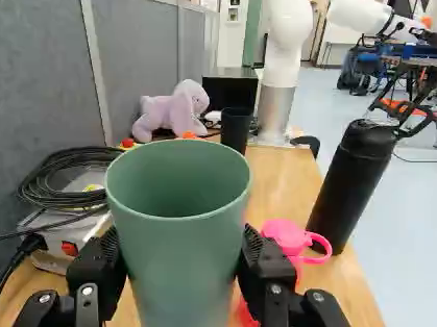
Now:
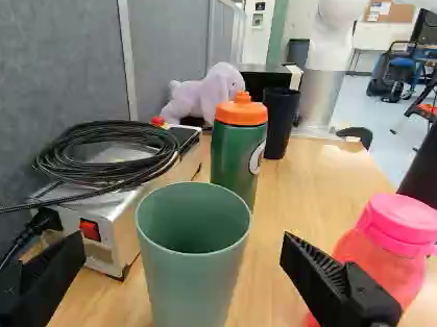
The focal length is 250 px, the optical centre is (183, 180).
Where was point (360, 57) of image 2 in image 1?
[331, 51]
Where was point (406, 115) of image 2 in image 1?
[370, 109]
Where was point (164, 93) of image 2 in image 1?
[136, 107]
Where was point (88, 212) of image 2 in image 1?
[67, 236]
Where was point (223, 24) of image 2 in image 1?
[193, 31]
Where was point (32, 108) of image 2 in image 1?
[15, 144]
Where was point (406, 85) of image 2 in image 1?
[372, 79]
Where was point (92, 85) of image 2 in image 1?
[67, 115]
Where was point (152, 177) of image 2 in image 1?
hidden
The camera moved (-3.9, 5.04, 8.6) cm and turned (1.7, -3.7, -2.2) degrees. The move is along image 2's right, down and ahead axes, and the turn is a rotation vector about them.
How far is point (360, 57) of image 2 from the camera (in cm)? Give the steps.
Same point in image 1: (331, 51)
Lens distortion: small
Without the rotation = (331, 51) rotated by (-1.7, 3.7, 2.2) degrees = (356, 61)
Disparity in x = 356 − 360 = -4 px, too small to triangulate
Estimated depth ≈ 582.3 cm
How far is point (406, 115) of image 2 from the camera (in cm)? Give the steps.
Same point in image 1: (370, 109)
Lens distortion: small
Without the rotation = (370, 109) rotated by (-1.7, 3.7, 2.2) degrees = (398, 121)
Disparity in x = 398 − 406 = -8 px, too small to triangulate
Estimated depth ≈ 279.8 cm
